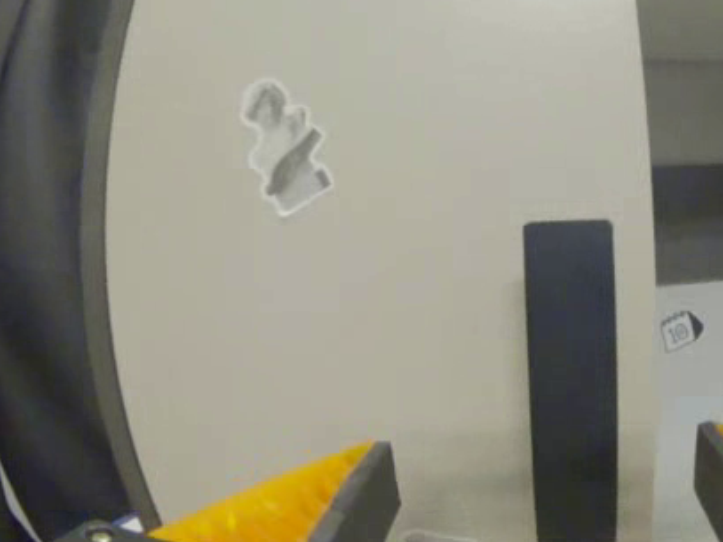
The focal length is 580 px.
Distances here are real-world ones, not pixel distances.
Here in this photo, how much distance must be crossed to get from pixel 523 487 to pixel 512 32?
228 mm

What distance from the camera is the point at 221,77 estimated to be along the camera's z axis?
10.22 inches

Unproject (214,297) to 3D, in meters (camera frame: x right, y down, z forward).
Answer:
(-0.071, 0.016, 0.267)

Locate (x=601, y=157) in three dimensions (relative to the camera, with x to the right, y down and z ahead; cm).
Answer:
(9.6, -5.1, 21.0)

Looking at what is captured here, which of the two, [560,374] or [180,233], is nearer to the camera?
[560,374]

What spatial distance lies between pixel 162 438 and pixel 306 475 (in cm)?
17.7

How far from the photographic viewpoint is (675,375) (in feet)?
1.611

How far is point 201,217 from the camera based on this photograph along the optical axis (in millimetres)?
266

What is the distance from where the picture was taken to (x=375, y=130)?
23.7cm

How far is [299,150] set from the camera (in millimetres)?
248

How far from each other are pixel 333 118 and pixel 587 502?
20.7cm

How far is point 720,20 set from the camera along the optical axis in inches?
13.54

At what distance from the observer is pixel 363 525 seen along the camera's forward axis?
5.33 inches

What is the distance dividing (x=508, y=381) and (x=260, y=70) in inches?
7.62

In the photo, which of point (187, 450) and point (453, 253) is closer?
point (453, 253)

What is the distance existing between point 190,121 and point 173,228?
5.9cm

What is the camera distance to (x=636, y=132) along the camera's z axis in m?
0.205

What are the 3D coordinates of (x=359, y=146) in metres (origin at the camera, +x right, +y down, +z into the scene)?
(-0.002, -0.060, 0.240)

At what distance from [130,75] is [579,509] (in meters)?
0.312

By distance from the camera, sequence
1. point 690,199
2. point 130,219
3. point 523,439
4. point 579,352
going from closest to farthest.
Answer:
point 579,352, point 523,439, point 130,219, point 690,199

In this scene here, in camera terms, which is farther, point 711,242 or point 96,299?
point 711,242

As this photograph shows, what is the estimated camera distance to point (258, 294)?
10.20 inches

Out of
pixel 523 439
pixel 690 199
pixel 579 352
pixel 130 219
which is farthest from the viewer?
pixel 690 199
